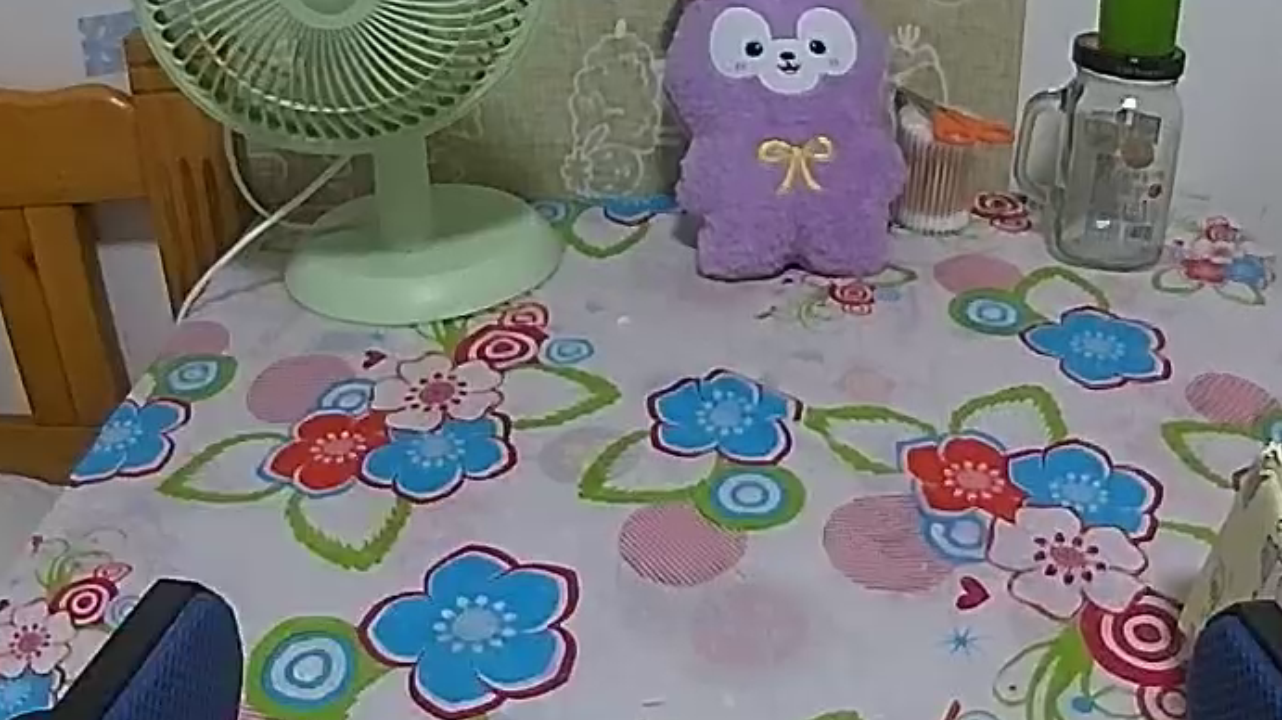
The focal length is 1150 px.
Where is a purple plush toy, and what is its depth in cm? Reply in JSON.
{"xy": [782, 125], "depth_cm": 68.1}
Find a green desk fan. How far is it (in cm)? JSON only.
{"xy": [349, 38], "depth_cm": 53.5}
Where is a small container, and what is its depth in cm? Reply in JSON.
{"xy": [939, 167], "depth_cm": 73.9}
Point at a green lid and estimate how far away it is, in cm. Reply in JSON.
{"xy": [1141, 12], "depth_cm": 65.0}
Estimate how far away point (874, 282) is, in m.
0.70
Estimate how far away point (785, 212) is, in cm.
68.2
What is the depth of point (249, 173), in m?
0.80
